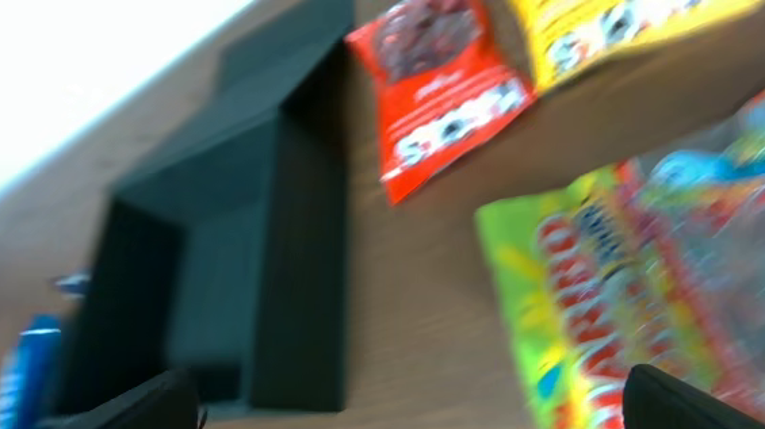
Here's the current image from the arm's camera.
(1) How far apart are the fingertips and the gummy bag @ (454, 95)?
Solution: ~22.3 cm
